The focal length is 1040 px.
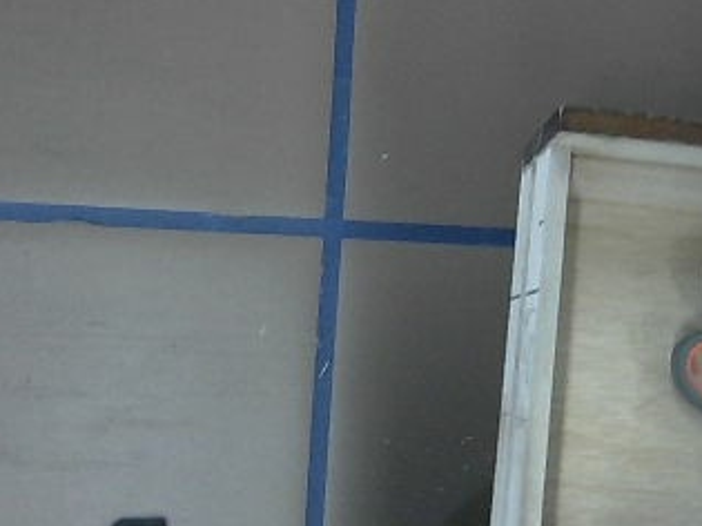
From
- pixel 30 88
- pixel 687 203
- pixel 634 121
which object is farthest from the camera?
pixel 30 88

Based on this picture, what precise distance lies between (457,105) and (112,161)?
0.587 feet

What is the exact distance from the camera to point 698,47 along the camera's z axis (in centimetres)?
54.0

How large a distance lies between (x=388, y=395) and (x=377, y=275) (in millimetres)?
63

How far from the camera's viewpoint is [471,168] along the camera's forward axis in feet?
1.776

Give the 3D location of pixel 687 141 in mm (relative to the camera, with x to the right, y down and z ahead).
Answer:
(123, -45, 376)

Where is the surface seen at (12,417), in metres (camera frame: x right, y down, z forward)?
(-0.173, 0.079, 0.542)

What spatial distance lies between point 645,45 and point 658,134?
0.183 meters

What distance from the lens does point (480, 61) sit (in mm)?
539

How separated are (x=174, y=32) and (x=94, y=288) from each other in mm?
137

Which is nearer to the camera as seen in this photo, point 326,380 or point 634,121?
point 634,121

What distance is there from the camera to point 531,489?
0.383m

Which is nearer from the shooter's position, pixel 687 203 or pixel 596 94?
pixel 687 203

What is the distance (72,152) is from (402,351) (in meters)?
0.196

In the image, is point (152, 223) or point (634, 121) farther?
point (152, 223)

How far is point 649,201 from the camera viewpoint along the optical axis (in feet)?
1.443

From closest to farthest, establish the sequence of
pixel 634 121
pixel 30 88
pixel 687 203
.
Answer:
pixel 634 121 < pixel 687 203 < pixel 30 88

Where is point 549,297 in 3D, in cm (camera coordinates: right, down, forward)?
(7.5, 1.3, 39.2)

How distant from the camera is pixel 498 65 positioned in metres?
0.539

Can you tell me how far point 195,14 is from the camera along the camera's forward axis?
53.5cm

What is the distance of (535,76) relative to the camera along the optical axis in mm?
540

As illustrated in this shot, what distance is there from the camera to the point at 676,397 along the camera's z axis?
43.4 centimetres

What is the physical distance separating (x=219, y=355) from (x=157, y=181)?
0.311ft
